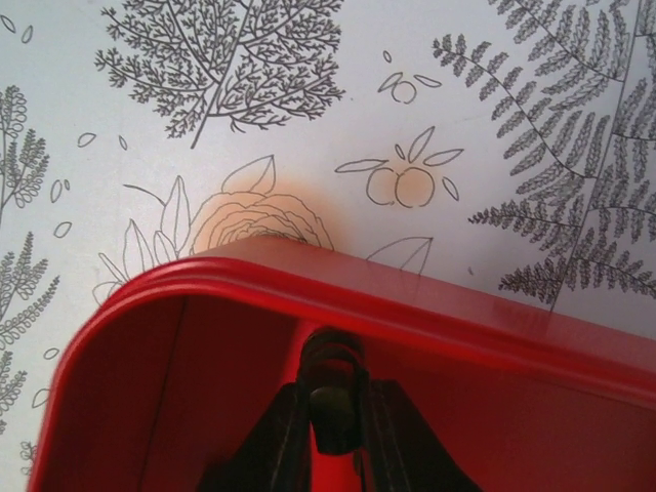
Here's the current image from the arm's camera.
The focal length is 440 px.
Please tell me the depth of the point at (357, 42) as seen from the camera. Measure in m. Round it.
roughly 0.11 m
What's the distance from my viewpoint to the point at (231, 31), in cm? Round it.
roughly 11 cm
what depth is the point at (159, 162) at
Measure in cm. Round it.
roughly 12 cm
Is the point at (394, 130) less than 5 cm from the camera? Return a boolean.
false
